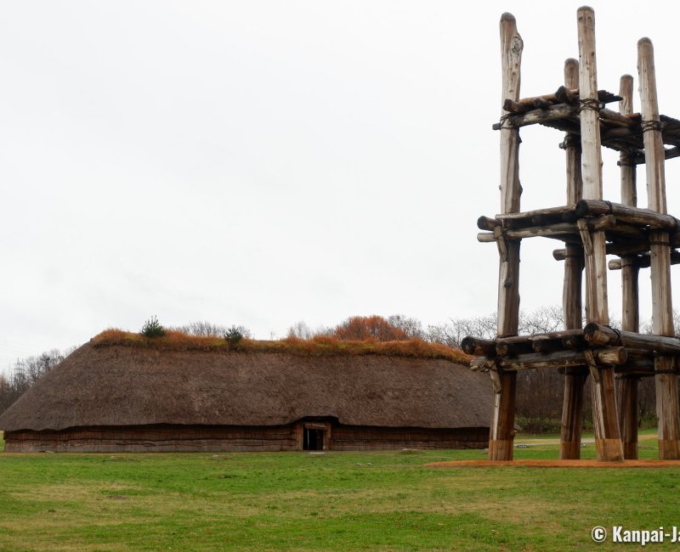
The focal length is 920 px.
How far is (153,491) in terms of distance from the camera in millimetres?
19875

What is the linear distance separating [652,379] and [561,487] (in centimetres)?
5376

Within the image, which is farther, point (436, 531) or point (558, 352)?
point (558, 352)

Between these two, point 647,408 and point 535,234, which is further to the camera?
point 647,408

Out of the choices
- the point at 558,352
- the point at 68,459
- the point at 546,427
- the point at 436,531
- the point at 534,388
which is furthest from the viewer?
the point at 534,388

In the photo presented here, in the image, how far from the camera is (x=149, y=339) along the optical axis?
42750 mm

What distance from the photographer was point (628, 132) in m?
25.7

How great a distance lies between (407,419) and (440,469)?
707 inches

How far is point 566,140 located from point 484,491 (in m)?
11.8

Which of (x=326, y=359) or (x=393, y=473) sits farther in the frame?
(x=326, y=359)

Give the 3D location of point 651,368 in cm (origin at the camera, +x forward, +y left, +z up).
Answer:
(2464, -834, -247)

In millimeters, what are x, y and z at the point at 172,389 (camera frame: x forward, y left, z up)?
(39531, 7176, -4876)

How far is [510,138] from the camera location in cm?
2462

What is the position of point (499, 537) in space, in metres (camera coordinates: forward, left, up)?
(13.48, -2.34, -3.83)

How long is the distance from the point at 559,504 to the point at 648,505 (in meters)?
1.51

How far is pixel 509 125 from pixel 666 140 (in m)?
5.31

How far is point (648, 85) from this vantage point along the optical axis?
83.0ft

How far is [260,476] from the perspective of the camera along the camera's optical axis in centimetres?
2308

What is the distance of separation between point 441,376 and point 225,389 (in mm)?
11395

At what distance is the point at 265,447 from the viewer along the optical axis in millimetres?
39781

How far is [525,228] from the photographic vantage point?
78.0 feet

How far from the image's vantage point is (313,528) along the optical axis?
570 inches

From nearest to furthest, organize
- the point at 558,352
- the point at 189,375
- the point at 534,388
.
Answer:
the point at 558,352 < the point at 189,375 < the point at 534,388
